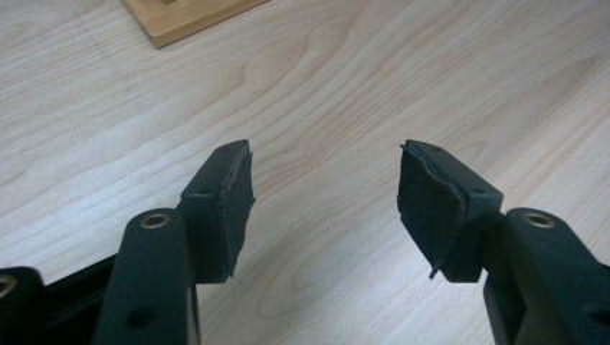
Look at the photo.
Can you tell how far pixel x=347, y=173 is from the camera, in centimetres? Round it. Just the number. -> 18
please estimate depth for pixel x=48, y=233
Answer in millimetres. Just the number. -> 151
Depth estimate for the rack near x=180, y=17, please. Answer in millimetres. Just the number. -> 198
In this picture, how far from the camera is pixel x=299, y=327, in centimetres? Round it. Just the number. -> 15
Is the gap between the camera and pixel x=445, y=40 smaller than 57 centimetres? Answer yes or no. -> Yes
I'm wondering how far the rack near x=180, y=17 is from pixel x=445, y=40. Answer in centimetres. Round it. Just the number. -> 19
